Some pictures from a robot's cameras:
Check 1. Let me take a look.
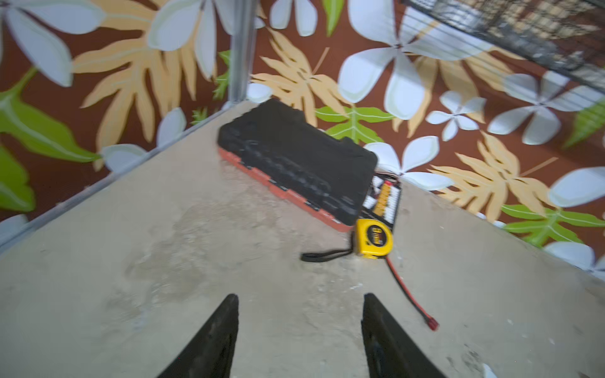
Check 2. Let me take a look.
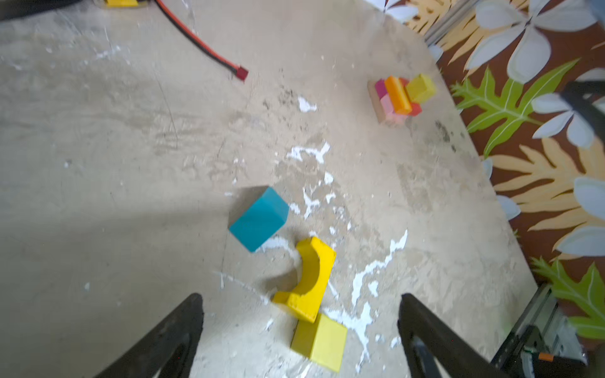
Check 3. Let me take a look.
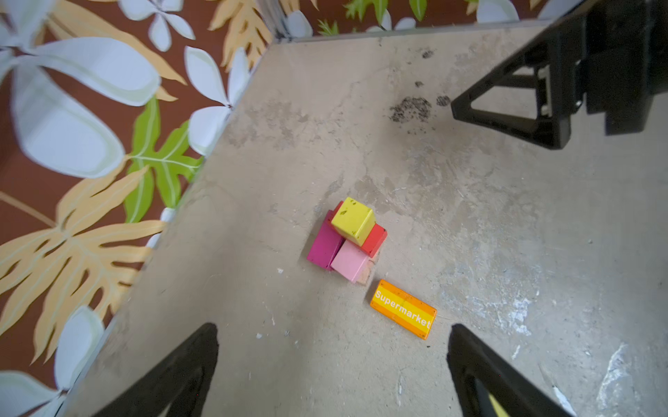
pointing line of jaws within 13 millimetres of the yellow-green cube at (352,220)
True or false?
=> false
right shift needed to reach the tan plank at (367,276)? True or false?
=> true
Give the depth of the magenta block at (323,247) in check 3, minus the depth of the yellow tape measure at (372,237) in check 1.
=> -73 millimetres
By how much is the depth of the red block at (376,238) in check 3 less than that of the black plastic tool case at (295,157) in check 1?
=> 120 millimetres
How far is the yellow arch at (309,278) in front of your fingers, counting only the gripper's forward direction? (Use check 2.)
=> 73 millimetres
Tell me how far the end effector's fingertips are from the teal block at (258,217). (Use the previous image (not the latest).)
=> 95 millimetres
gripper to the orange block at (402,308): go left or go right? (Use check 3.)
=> right
